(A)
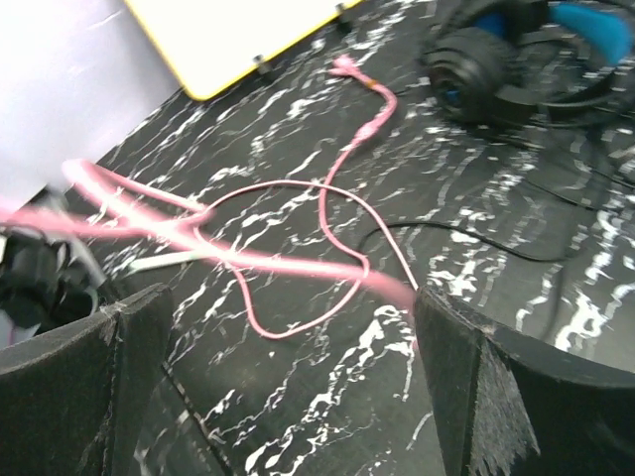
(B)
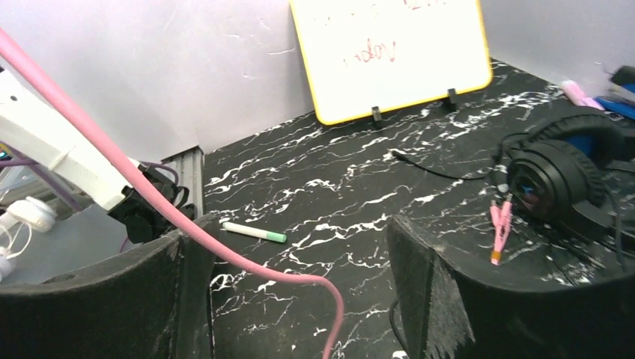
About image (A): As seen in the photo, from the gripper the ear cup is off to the right.
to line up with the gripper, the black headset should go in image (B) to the left.
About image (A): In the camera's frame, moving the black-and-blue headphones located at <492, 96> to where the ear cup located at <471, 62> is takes 23 millimeters left, 33 millimeters up and 5 millimeters back.
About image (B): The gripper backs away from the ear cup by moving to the left.
